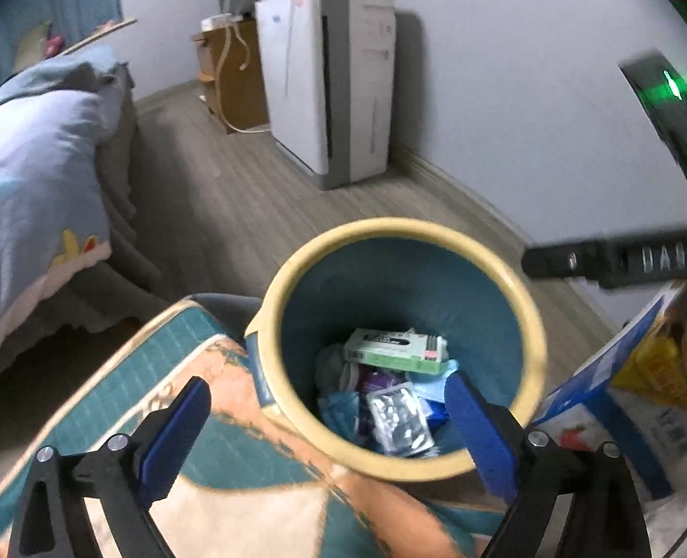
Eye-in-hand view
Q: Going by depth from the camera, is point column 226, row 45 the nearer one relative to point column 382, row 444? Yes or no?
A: No.
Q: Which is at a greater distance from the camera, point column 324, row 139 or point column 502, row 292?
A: Point column 324, row 139 is the more distant one.
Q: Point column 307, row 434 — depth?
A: Depth: 0.182 metres.
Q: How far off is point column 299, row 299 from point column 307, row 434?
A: My estimate is 0.137 metres.
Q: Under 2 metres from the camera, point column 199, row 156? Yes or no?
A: Yes.
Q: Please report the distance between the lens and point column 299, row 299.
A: Roughly 0.289 metres from the viewpoint.
